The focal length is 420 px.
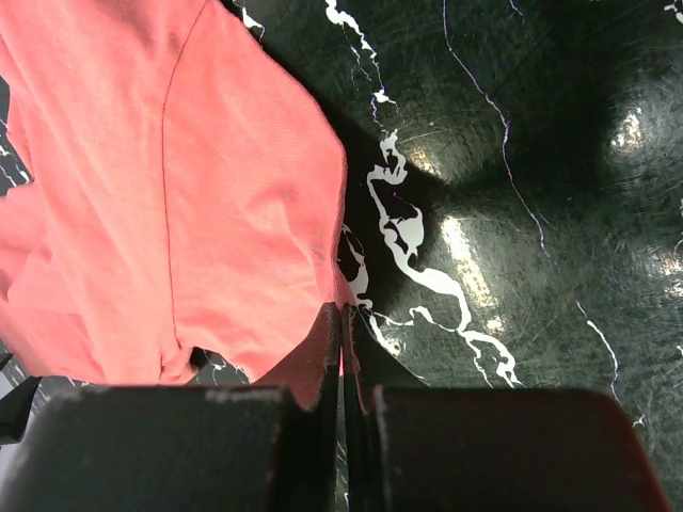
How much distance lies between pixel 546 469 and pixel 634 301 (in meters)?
0.163

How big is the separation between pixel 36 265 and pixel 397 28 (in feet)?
1.010

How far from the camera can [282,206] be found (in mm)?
206

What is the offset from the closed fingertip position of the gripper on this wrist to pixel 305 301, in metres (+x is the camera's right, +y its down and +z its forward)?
(-0.020, 0.003, 0.082)

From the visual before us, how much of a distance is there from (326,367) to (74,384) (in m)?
0.521

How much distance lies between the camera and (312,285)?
223mm

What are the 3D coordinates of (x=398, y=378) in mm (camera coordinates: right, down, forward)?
(11, 23, 83)

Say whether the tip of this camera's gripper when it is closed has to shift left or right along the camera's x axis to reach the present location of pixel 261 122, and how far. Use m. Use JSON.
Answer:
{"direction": "left", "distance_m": 0.037}

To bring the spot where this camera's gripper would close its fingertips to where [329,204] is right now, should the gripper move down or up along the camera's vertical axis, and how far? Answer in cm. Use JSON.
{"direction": "up", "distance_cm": 4.5}

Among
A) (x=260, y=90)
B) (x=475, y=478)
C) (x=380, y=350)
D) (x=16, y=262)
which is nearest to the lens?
(x=475, y=478)

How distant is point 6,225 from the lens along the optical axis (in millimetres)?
346

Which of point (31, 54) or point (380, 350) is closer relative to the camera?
point (380, 350)

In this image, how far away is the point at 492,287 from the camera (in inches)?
7.33

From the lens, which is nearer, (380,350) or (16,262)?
(380,350)

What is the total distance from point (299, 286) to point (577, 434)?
202mm

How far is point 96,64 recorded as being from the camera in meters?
0.187

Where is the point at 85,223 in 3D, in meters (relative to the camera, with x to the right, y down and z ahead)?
(-0.159, -0.023, 0.254)

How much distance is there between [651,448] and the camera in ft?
0.601

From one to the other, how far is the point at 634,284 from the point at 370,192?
113mm

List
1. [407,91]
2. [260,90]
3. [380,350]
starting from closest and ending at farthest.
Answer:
[380,350], [407,91], [260,90]

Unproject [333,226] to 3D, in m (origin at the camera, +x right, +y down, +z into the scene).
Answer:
(-0.005, -0.015, 0.187)

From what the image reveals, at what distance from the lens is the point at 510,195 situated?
166 mm

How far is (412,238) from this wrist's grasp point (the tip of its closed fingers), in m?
0.063

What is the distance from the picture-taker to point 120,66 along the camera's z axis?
0.186 meters

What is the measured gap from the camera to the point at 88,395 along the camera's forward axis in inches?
1.34

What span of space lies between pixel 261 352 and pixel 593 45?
0.231 metres

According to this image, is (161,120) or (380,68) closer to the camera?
(380,68)
